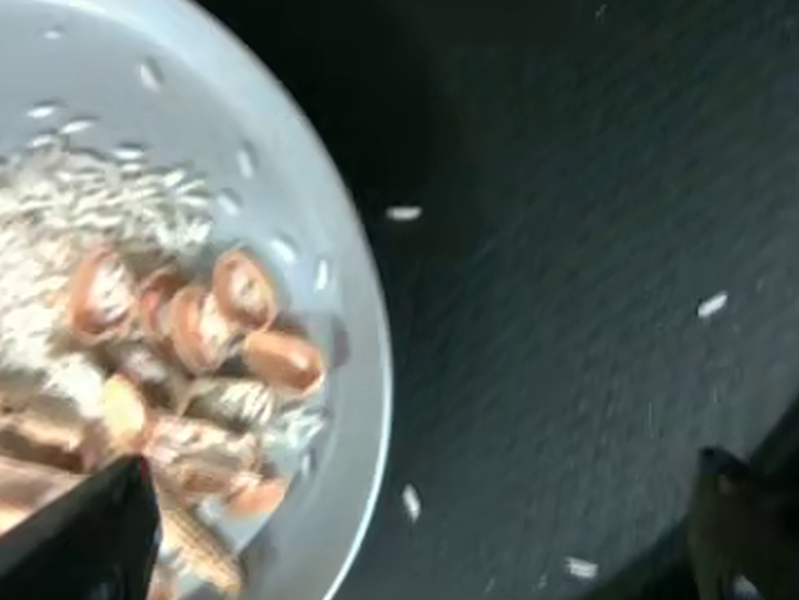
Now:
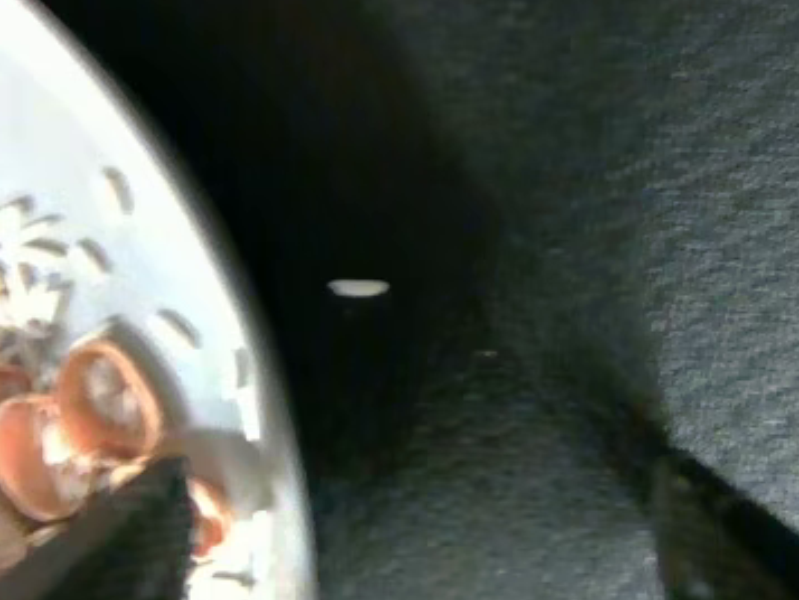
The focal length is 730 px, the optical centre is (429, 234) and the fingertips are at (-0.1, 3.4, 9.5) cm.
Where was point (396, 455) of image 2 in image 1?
[426, 323]
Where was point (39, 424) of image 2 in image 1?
[201, 308]
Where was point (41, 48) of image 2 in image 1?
[213, 68]
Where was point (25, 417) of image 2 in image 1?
[192, 303]
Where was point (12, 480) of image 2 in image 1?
[183, 344]
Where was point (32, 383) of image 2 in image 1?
[189, 283]
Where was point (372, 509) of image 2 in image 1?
[411, 359]
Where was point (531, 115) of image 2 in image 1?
[502, 104]
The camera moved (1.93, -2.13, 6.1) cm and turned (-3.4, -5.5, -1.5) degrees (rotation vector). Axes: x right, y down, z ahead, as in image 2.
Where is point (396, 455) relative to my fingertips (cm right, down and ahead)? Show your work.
Same point in image 1: (426, 323)
Lens distortion: small
Corrected for the turn = (426, 323) rotated by (3.4, 5.5, 1.5) degrees = (494, 280)
Shift in y = 280 − 455 = -175 px
Pixels from centre = 280 − 234 = 46 px
Depth = (focal length × move down − pixels from centre × move ahead) / shift = (730 × (-2.13) − 46 × 6.1) / (-175) = (-1554.9 − 280.6) / (-175) = -1835.5 / (-175) = 10.5 cm
Right of the camera = (x − centre x) × depth / focal length = (396 − 429) × 10.5 / 730 = -0.5 cm
Down from the camera = (y − centre y) × depth / focal length = (455 − 234) × 10.5 / 730 = 3.2 cm
From the fingertips = (right, down, depth) − fingertips = (-0.5, 3.2, 10.5) − (-0.1, 3.4, 9.5) = (-0.4, -0.2, 1.0) cm
If I closed now, would that point be between the fingertips? maybe
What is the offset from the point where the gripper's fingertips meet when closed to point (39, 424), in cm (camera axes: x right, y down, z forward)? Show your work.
Same point in image 1: (201, 308)
Lens distortion: small
Corrected for the turn = (201, 308) rotated by (3.4, 5.5, 1.5) degrees = (275, 258)
Shift in x = 275 − 39 = 236 px
Pixels from centre = 275 − 429 = -154 px
Depth = (focal length × move right − pixels from centre × move ahead) / shift = (730 × 1.93 − (-154) × 6.1) / 236 = (1408.9 − (-939.4)) / 236 = 2348.3 / 236 = 10.0 cm
Right of the camera = (x − centre x) × depth / focal length = (39 − 429) × 10.0 / 730 = -5.3 cm
Down from the camera = (y − centre y) × depth / focal length = (424 − 234) × 10.0 / 730 = 2.6 cm
From the fingertips = (right, down, depth) − fingertips = (-5.3, 2.6, 10.0) − (-0.1, 3.4, 9.5) = (-5.2, -0.8, 0.5) cm
If I closed now, would that point be between the fingertips? no
